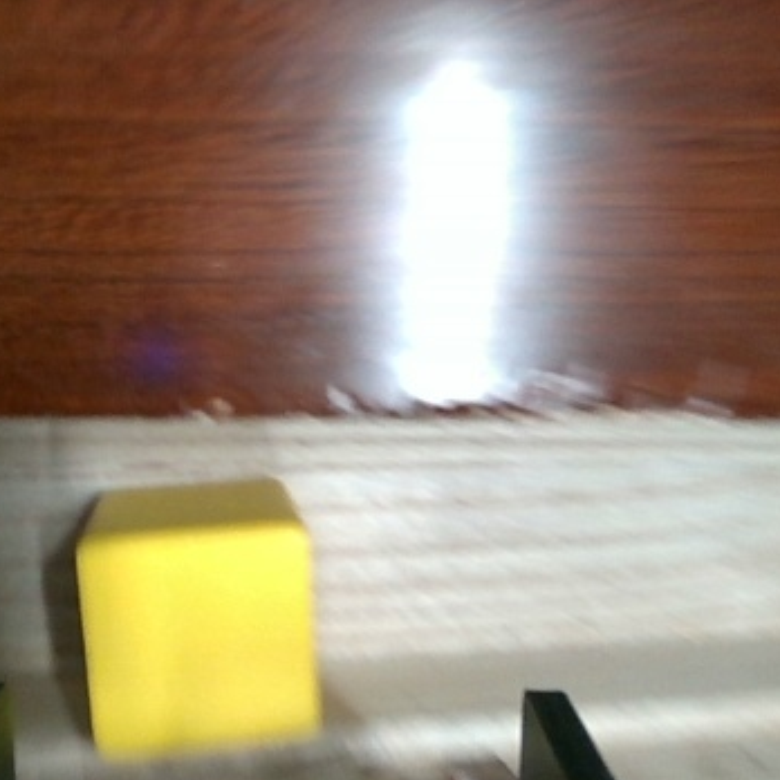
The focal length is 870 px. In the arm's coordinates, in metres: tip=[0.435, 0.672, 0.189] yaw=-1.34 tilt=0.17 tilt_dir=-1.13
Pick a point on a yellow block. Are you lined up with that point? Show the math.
Yellow block: at (196, 610)
Spot straight below the gripper: (261, 654)
Gap right in the image ≈ -0.014 m
Gap up in the image ≈ 0.011 m
Image right, in the arm's axes = (cos(yaw), sin(yaw)) = (cos(-1.34), sin(-1.34)) = (0.229, -0.973)
Image up, in the arm's axes = (-sin(yaw), cos(yaw)) = (0.973, 0.229)
Move = gap right * image right + gap up * image up = -0.014 * (0.229, -0.973) + 0.011 * (0.973, 0.229) = (0.007, 0.016) m
Goal = tip + move = (0.435, 0.672) + (0.007, 0.016) = (0.442, 0.688) m
Length of the move = sqrt(0.007^2 + 0.016^2) = 0.017 m
Lined up (within 0.02 m)? 0.017 < 0.02, so yes
